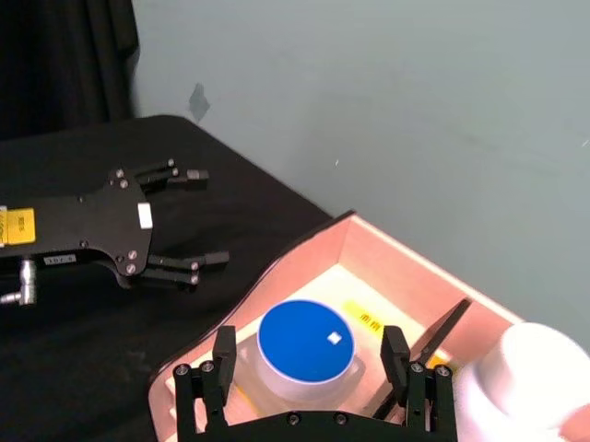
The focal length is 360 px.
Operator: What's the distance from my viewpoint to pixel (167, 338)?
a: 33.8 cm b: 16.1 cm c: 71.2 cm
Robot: a
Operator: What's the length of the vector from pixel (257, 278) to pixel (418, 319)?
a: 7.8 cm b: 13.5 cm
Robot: b
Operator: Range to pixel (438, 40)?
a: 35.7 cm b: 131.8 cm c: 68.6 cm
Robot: a
